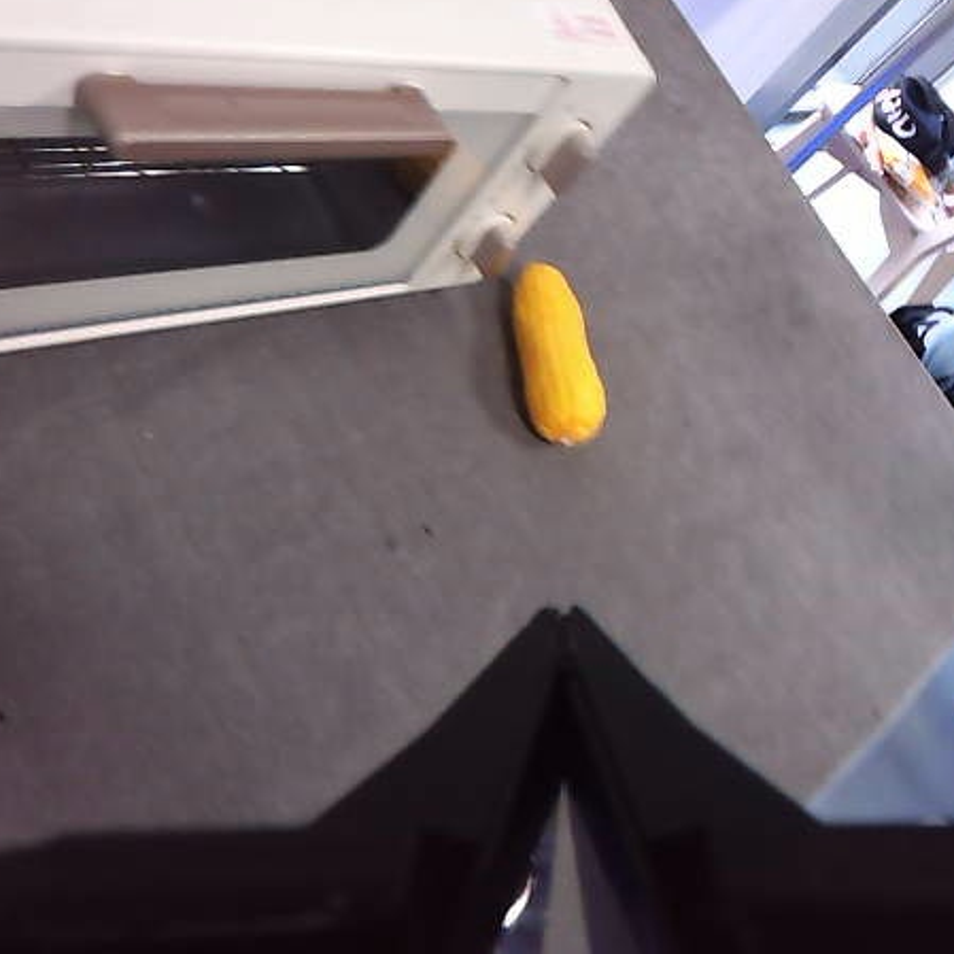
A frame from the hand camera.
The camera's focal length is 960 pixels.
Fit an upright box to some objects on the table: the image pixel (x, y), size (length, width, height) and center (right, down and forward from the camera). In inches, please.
yellow zucchini: [561, 381]; [4.9, 1.6, 1.8]; [1.6, -3.0, 23.8] in

